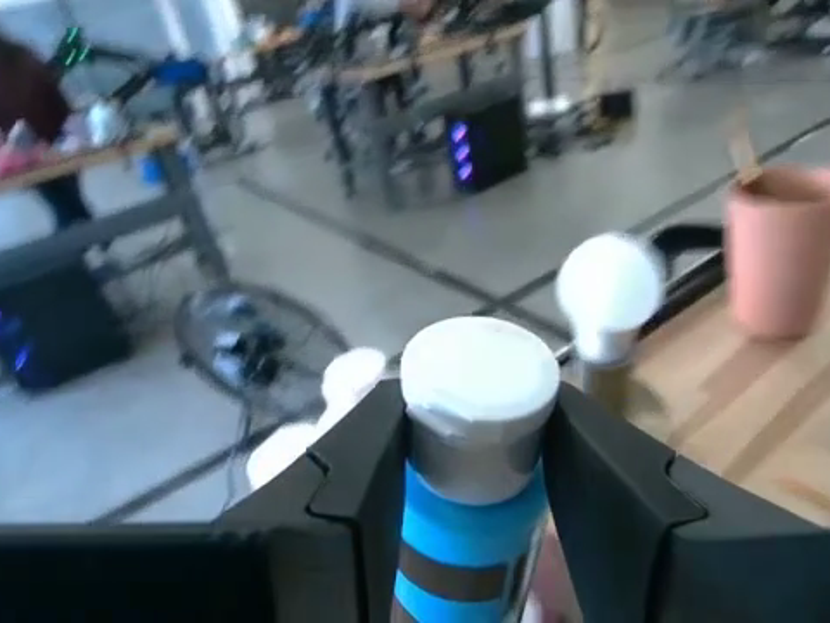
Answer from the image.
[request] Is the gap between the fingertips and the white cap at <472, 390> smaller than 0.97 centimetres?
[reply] no
